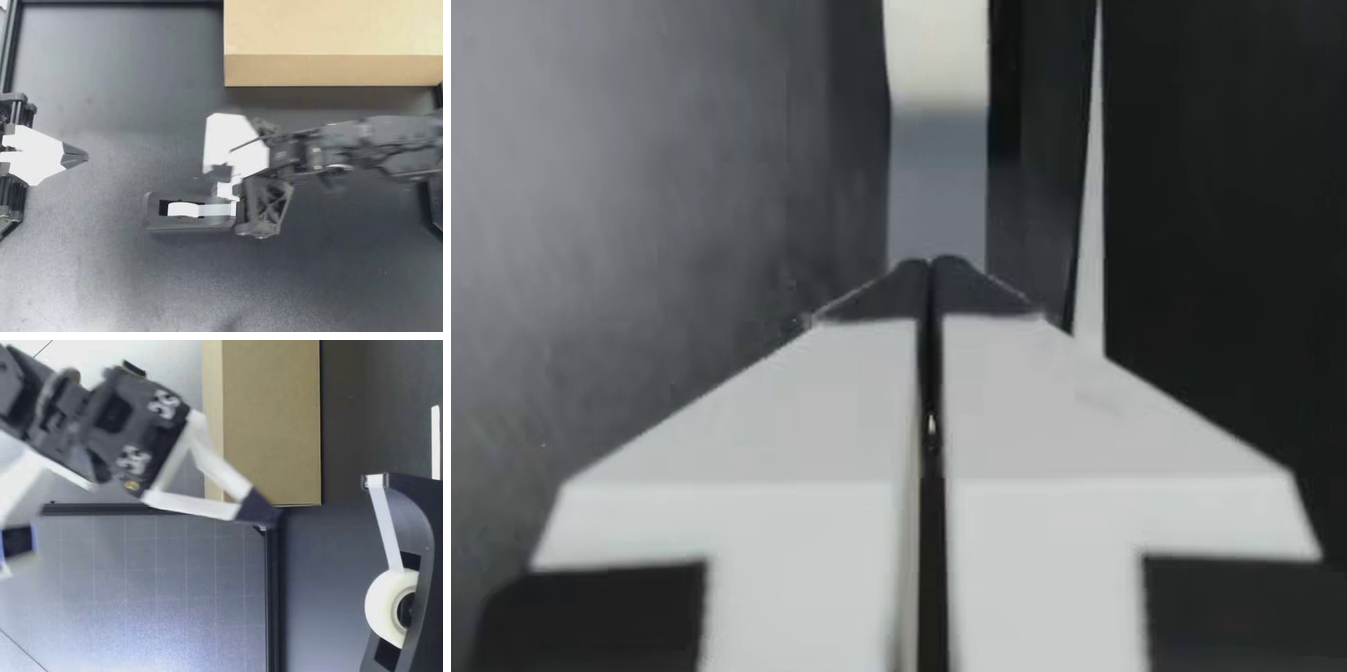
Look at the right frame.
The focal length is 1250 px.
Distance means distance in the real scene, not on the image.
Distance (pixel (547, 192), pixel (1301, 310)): 17.7 centimeters
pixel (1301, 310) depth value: 28.1 centimeters
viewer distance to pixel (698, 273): 29.4 centimeters
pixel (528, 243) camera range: 29.7 centimeters
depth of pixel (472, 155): 29.7 centimeters
